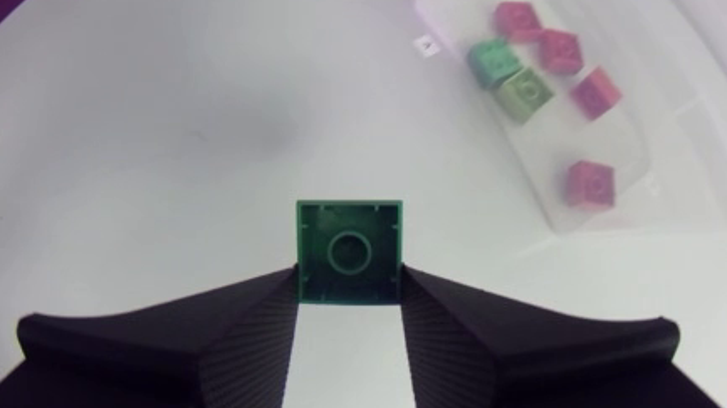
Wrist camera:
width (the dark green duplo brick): 29 mm
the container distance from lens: 106 mm
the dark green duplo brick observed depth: 107 mm
